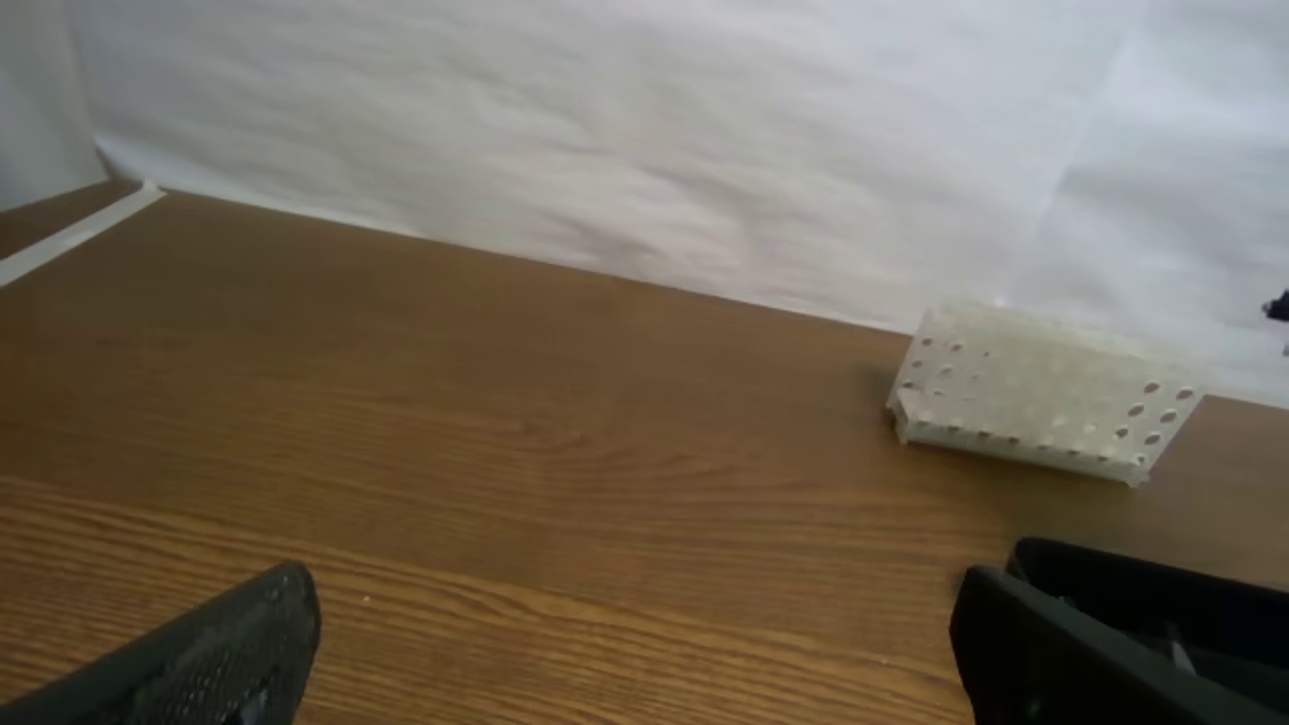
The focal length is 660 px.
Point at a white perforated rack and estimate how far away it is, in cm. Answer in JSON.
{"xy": [1040, 391], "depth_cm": 45.1}
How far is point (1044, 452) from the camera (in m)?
0.47
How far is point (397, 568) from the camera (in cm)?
31.0
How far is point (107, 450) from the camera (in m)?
0.34
